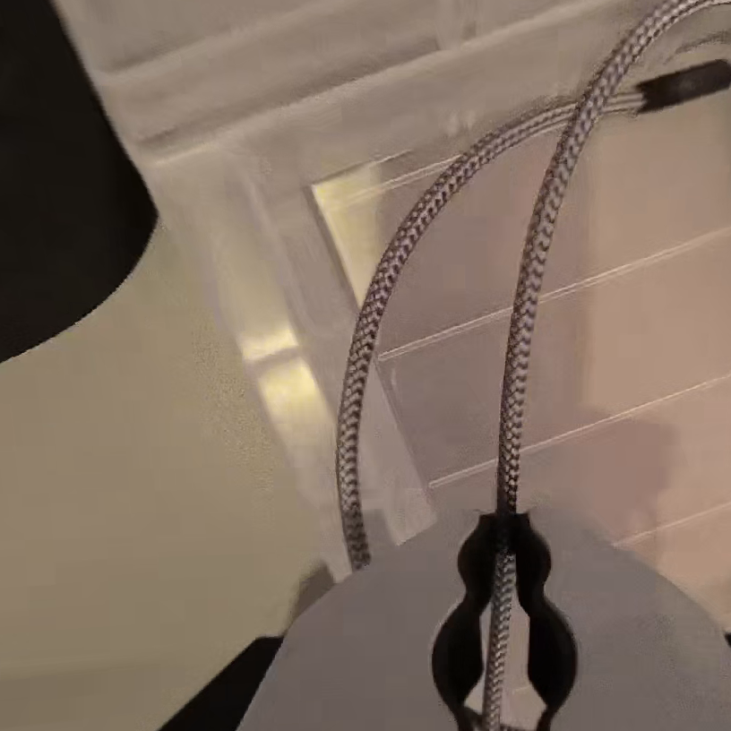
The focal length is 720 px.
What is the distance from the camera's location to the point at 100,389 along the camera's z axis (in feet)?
0.639

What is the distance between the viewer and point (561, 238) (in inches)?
7.13

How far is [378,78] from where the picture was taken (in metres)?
0.133

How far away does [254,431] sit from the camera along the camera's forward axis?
0.636ft

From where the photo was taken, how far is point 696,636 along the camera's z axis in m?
0.083

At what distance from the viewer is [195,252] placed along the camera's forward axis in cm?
13.8

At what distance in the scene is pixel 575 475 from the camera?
187 mm

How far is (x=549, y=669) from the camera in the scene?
0.293 ft

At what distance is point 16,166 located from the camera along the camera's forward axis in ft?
0.565
